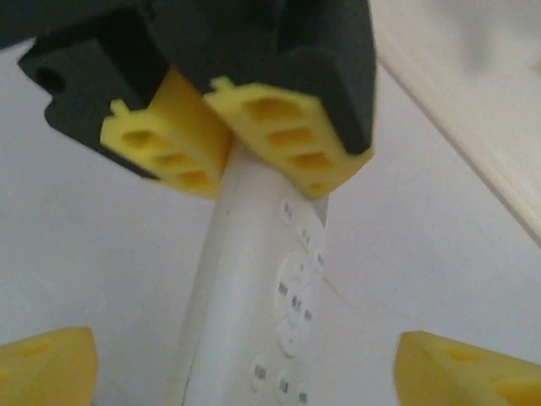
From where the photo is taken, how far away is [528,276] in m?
0.437

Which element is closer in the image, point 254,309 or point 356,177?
point 254,309

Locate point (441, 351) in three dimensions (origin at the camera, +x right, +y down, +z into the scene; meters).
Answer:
(0.031, 0.027, 0.081)

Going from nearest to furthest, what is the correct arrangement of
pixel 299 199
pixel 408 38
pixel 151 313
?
pixel 299 199, pixel 151 313, pixel 408 38

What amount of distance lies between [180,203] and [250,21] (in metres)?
0.257

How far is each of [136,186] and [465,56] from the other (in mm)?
428

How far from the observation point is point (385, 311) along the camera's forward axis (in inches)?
13.04

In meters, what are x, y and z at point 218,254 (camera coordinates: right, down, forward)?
(-0.011, 0.011, 0.090)

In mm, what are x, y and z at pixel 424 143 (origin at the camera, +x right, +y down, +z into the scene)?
(179, -69, 510)

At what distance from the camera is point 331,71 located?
0.224 ft

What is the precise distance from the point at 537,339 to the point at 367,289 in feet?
0.562

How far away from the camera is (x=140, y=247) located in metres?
0.274

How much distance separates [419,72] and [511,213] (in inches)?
8.24

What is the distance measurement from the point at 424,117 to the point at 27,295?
0.485 m

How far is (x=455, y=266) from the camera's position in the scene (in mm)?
399

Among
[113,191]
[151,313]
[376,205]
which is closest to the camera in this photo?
[151,313]

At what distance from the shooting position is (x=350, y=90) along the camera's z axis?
7.4 centimetres

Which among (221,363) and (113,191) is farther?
(113,191)

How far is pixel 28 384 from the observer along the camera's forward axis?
6.4 centimetres

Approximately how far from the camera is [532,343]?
380 mm

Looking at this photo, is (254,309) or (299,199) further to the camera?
(299,199)

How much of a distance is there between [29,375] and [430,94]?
1.897 feet

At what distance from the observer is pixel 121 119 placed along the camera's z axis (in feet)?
0.288
